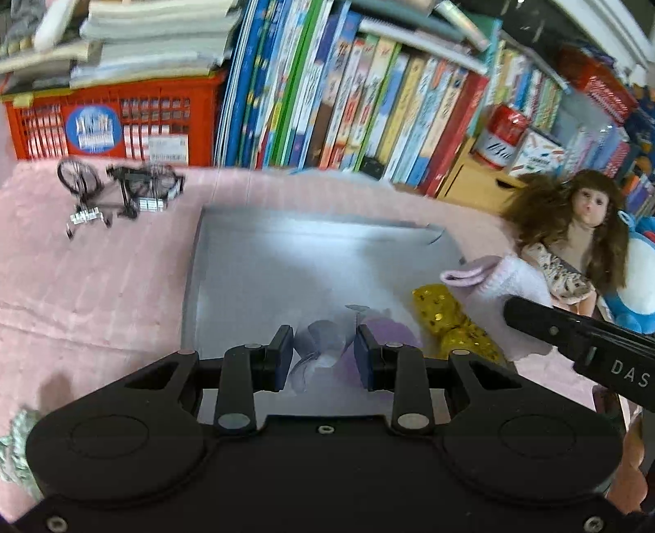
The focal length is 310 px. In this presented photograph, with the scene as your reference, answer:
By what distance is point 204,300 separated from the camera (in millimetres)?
259

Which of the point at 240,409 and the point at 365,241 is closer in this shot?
the point at 240,409

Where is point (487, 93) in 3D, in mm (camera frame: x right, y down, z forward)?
(266, -271, 400)

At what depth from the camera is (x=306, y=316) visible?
0.276 meters

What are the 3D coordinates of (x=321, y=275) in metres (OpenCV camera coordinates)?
(-0.004, 0.018, 0.313)

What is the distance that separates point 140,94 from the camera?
0.290 meters

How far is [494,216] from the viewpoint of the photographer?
51.6 cm

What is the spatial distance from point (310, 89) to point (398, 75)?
0.436ft

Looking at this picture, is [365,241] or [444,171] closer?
[365,241]

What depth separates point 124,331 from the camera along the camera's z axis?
0.217 metres

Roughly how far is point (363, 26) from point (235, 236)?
310mm

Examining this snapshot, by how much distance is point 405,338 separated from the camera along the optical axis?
0.245 metres

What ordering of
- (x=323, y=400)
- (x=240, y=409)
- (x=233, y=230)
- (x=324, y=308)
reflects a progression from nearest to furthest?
(x=240, y=409), (x=323, y=400), (x=324, y=308), (x=233, y=230)

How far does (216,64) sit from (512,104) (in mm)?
487

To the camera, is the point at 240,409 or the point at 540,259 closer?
the point at 240,409

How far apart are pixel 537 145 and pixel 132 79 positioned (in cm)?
62.9

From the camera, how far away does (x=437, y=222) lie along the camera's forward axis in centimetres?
44.8

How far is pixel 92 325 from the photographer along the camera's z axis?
20.9cm

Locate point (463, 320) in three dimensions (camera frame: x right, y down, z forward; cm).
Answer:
(13.4, 6.1, 27.3)

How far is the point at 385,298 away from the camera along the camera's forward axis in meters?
0.314

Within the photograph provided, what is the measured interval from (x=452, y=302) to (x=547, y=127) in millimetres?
480

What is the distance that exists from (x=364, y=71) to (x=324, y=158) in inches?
5.96

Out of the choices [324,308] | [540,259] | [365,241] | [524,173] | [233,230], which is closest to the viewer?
[324,308]
